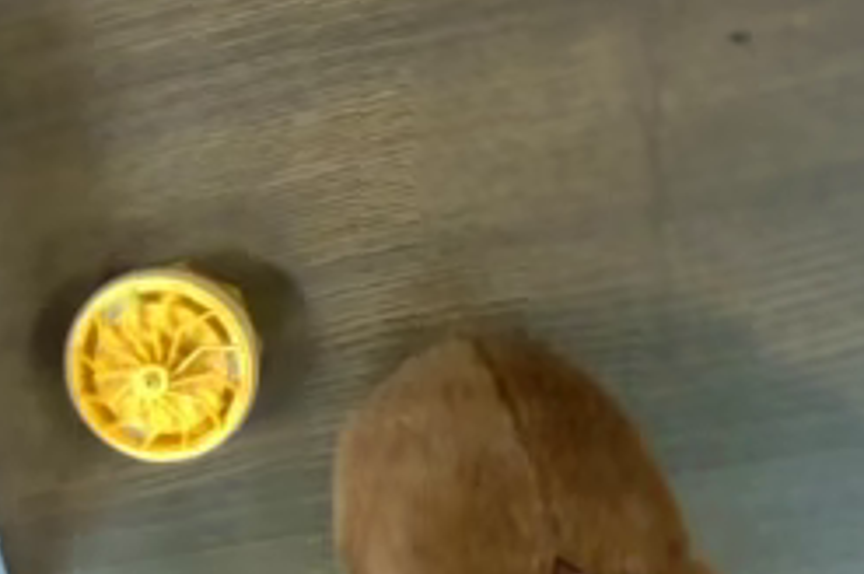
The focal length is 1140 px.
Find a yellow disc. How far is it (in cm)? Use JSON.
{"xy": [159, 362], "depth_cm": 30.0}
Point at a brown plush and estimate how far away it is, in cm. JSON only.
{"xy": [526, 572], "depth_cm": 22.8}
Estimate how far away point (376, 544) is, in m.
0.26
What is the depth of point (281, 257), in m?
0.32
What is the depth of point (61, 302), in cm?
32.2
